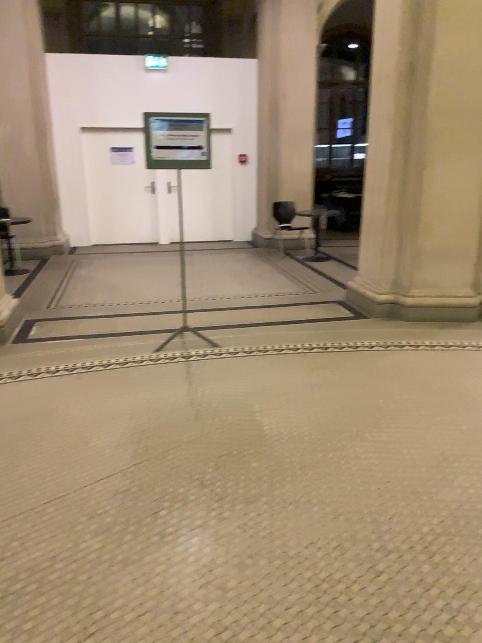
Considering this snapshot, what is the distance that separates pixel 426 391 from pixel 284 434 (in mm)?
1122

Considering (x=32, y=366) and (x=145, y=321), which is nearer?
(x=32, y=366)

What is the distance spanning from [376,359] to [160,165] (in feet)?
7.26

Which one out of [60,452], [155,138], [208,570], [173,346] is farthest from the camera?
[173,346]

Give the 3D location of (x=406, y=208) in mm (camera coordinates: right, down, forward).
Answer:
(1532, -973, 4871)

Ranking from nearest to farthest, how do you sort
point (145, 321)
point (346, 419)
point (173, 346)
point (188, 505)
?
point (188, 505) < point (346, 419) < point (173, 346) < point (145, 321)

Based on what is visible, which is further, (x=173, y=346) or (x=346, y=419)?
(x=173, y=346)

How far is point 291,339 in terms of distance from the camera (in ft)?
14.8

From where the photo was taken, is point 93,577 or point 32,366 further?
point 32,366

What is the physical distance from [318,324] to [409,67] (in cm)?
236

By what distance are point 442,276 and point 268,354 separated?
1910 mm

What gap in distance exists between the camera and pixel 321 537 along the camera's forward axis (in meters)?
2.16

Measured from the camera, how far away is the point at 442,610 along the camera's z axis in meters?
1.82

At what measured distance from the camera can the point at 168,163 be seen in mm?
4039

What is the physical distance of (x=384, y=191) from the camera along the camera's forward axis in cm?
490

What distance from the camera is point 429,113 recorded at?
15.0ft

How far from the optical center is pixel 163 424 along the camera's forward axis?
3109 mm

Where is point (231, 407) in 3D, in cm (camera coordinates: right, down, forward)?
(-6, 58, 332)

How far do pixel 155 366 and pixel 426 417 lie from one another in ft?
6.36

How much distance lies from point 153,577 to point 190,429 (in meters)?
1.13

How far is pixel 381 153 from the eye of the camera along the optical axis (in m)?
4.82

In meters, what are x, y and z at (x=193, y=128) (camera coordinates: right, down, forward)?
(-0.36, -1.42, 4.04)

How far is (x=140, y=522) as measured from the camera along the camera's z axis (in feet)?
7.42
